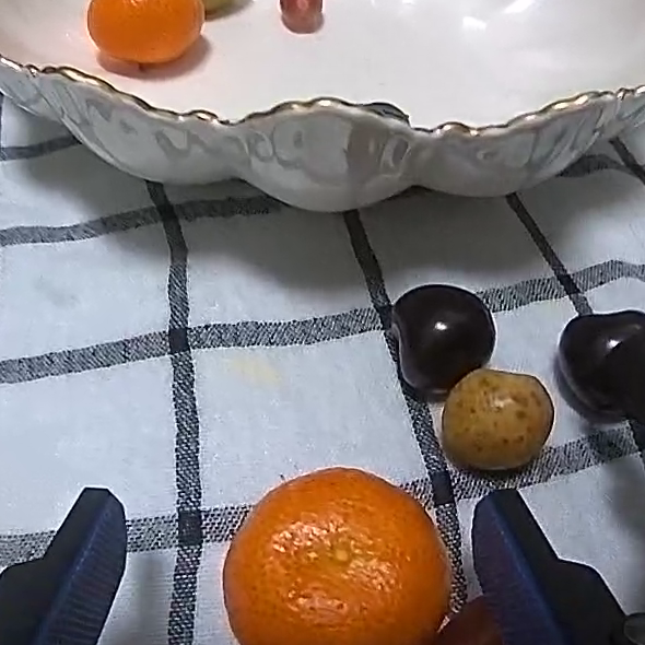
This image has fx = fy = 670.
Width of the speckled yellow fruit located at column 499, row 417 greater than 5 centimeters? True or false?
false
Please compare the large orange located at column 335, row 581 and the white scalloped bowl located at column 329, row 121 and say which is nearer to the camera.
the large orange
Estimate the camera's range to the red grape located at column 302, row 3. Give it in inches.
10.5 inches
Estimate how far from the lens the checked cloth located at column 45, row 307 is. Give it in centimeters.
19.0 centimeters
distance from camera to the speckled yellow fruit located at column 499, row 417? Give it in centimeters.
14.7 centimeters
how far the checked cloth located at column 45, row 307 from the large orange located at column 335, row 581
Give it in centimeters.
12.4 centimeters
